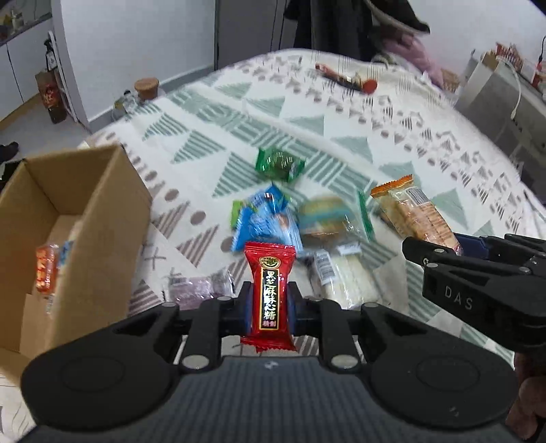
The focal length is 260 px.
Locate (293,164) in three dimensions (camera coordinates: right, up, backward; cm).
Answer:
(2.8, 7.3, -29.0)

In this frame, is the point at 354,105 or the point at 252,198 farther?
the point at 354,105

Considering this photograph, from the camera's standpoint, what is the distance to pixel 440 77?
651 millimetres

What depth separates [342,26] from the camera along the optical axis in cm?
54.0

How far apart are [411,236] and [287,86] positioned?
1.339ft

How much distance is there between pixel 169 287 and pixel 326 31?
80.7 centimetres

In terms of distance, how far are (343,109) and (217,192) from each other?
292mm

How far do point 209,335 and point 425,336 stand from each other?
0.224ft

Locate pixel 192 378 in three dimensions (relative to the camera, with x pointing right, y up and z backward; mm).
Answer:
(-19, -37, -52)

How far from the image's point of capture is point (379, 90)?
0.505m

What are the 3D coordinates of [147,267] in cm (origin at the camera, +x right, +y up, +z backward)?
(-12.1, -4.0, -22.7)

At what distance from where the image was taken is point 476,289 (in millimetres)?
85

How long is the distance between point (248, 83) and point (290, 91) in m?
0.087

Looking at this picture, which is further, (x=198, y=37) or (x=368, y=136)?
(x=198, y=37)

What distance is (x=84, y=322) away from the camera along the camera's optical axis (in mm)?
124

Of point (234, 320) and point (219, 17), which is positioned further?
point (219, 17)

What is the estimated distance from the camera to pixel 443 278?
4.16 inches

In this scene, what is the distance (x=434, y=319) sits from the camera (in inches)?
7.92

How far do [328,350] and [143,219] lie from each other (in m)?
0.208

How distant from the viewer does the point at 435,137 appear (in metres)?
0.411

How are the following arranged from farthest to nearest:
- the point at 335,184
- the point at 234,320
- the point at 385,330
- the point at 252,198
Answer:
the point at 335,184, the point at 252,198, the point at 234,320, the point at 385,330

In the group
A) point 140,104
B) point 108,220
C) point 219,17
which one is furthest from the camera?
point 219,17

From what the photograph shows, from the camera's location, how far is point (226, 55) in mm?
1370
